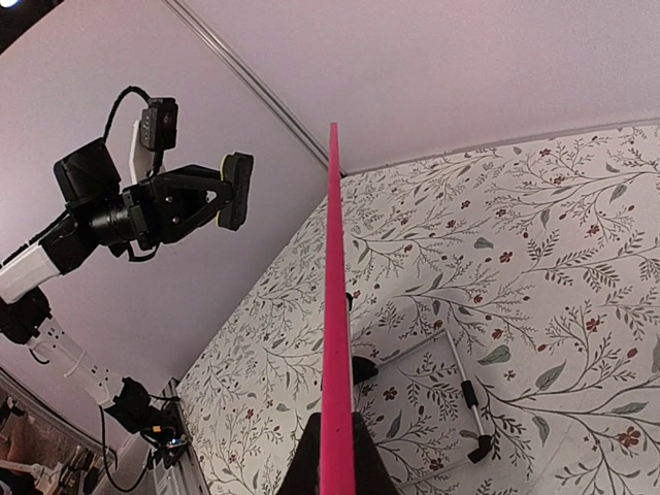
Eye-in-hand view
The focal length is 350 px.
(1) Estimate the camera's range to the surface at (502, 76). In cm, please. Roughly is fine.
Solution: 45 cm.
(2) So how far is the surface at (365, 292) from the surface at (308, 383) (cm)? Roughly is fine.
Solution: 16 cm.
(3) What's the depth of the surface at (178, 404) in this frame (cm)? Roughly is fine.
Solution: 67 cm.
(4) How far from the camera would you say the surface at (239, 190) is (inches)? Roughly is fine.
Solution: 12 in.
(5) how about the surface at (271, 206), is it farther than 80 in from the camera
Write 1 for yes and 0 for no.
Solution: 0
